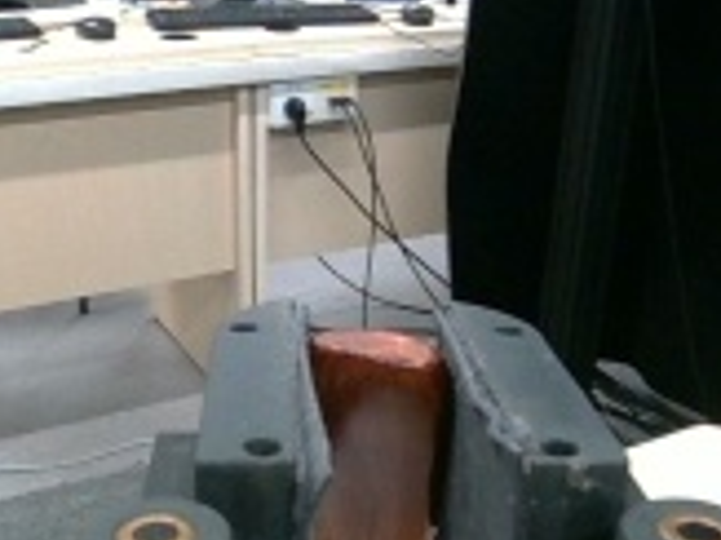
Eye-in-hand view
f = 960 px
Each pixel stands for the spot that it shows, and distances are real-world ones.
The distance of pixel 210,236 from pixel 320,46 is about 0.40m.
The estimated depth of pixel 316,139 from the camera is 1.77m.
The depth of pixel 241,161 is 1.73m.
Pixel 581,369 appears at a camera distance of 1.76m.
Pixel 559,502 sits 0.08m from the camera.
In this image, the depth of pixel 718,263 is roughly 1.53m.
